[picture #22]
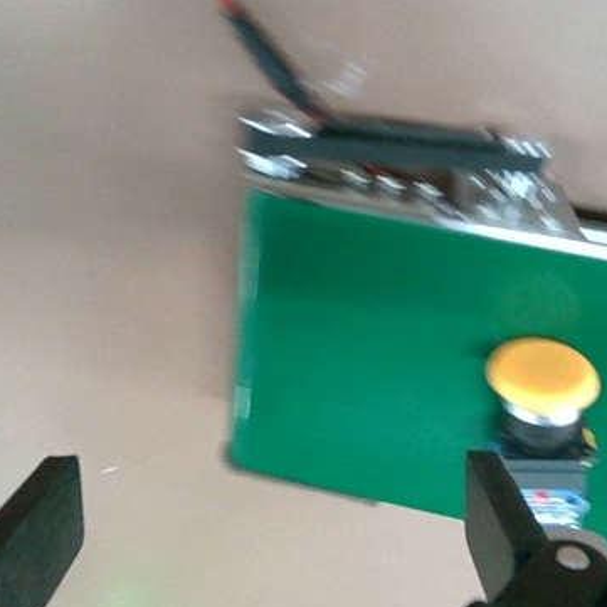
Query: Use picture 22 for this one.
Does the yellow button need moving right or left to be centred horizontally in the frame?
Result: left
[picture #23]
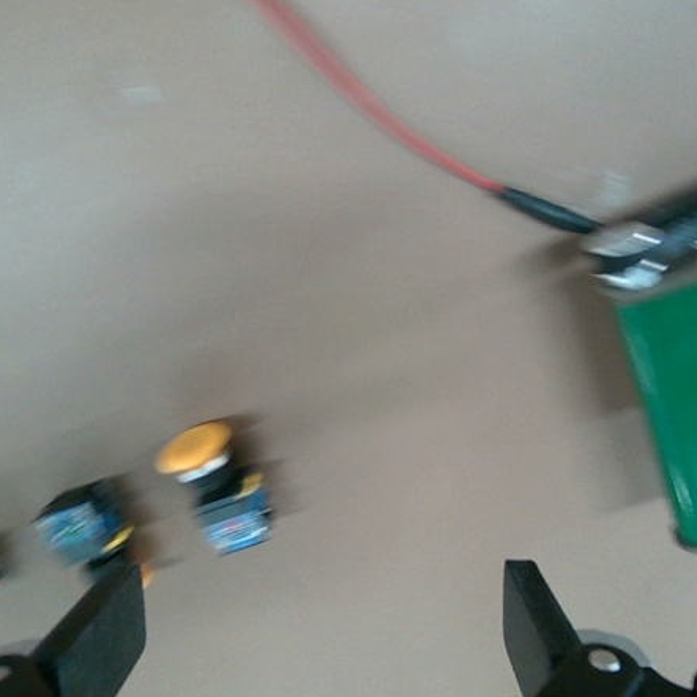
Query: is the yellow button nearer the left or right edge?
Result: left
